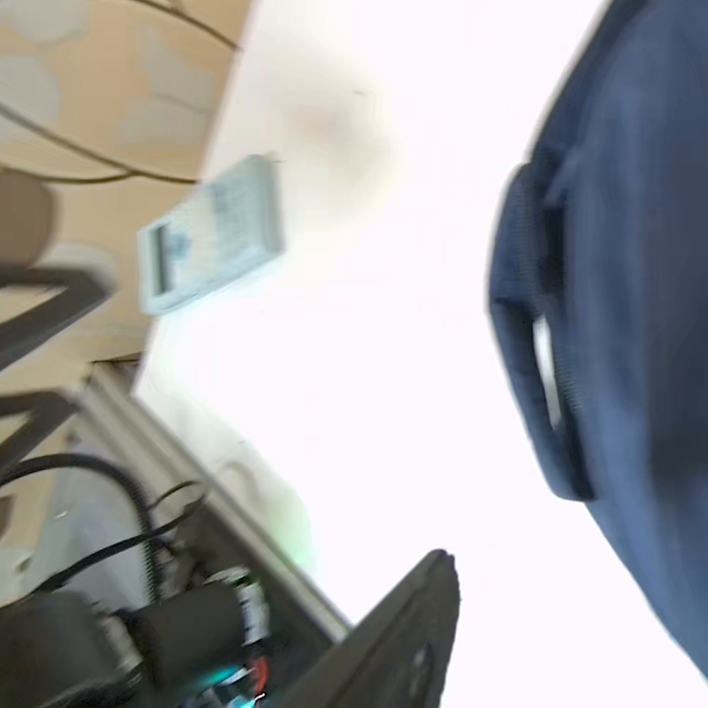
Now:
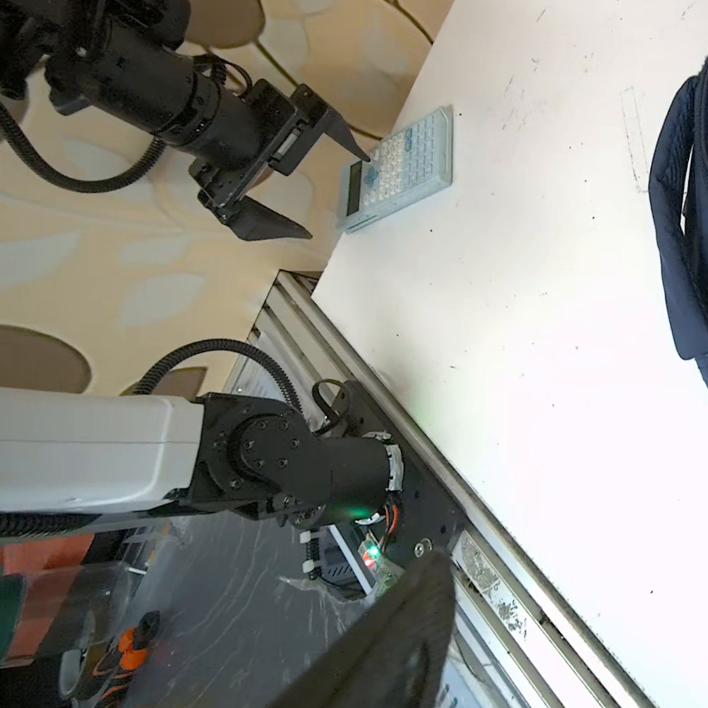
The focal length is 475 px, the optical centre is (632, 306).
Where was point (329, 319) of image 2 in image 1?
[158, 422]
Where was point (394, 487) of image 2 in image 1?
[256, 637]
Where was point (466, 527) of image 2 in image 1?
hidden
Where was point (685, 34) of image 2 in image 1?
[530, 64]
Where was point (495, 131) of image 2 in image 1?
[324, 185]
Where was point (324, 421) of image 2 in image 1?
[166, 555]
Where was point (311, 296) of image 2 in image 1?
[133, 393]
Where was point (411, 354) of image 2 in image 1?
[262, 465]
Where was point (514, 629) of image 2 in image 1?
out of view
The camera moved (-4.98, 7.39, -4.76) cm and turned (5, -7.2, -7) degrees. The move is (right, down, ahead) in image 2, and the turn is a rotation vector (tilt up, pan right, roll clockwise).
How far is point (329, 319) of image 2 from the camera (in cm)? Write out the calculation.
In image 1: (158, 422)
Lens distortion: small
Corrected for the turn = (158, 422) rotated by (-5, 7.2, 7) degrees = (246, 401)
Shift in x = 246 - 329 = -83 px
Pixels from centre = 246 - 632 = -386 px
Depth = (focal length * move right - pixels from centre * move ahead) / shift = (475 * (-4.98) - (-386) * (-4.76)) / (-83) = (-2365.5 - 1837.36) / (-83) = -4202.86 / (-83) = 50.6 cm
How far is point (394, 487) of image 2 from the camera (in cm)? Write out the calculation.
In image 1: (256, 637)
Lens distortion: small, but non-square pixels can throw off triangulation
Estimated depth ≈ 39.0 cm
